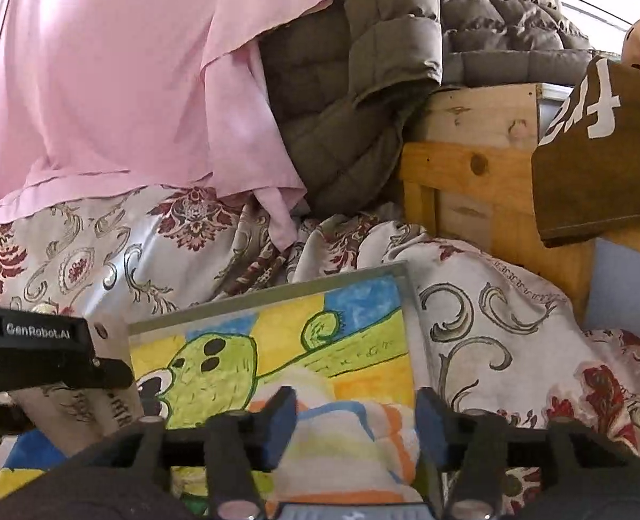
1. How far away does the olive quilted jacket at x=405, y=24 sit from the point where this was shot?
15.6 in
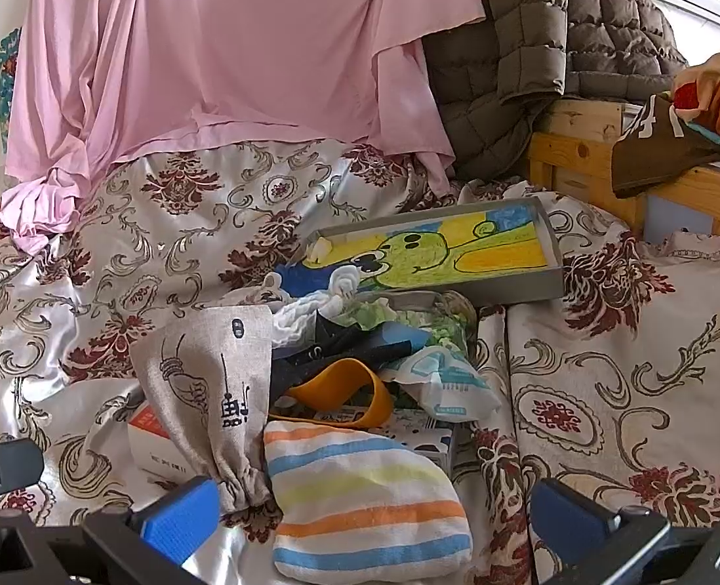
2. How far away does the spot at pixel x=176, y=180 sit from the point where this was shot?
33.7 in
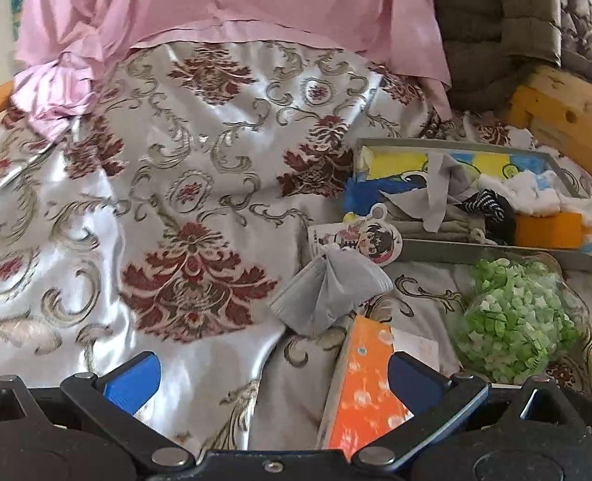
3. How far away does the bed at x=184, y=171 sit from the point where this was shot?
18.5 in
